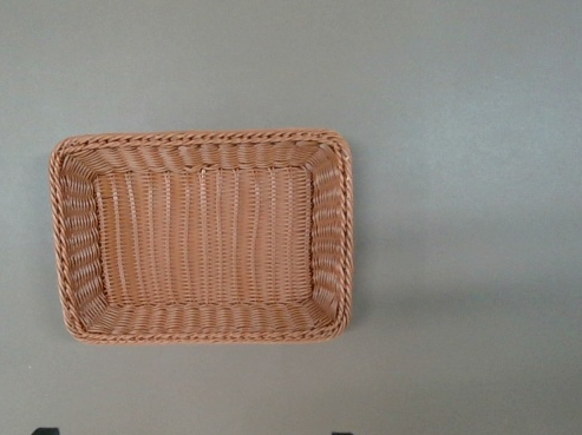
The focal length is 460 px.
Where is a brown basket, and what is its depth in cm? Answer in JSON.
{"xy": [201, 150], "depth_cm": 53.5}
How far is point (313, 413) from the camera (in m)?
0.63
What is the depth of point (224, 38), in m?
0.55
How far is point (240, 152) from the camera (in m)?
0.54
